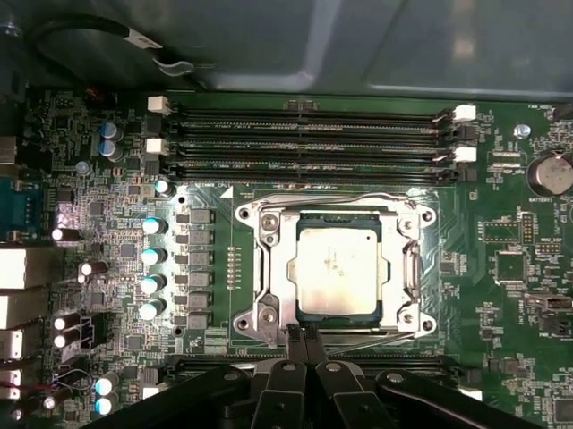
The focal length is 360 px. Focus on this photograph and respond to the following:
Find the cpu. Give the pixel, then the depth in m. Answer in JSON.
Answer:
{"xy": [342, 267], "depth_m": 0.176}

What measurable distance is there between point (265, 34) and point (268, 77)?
0.119 ft

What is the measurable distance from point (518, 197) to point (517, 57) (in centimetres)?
7.4

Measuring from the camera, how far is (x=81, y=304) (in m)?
0.179

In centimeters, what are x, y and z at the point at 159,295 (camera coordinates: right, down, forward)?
(-6.4, 3.8, 18.1)

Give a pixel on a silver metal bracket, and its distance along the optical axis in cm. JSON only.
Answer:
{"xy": [268, 267], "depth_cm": 17.8}

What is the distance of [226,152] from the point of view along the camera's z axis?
183 millimetres

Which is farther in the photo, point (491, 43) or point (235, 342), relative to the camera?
point (235, 342)

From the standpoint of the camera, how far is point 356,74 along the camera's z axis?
168mm

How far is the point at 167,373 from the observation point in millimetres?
166

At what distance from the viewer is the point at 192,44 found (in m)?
0.151

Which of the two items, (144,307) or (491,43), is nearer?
(491,43)

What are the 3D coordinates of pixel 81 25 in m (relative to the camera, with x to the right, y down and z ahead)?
(-0.073, -0.071, 0.126)

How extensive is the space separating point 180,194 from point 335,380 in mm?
120

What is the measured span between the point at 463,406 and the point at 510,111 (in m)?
0.167

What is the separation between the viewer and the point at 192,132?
18.2cm

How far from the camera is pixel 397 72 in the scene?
166 millimetres

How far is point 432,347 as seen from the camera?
0.603 feet
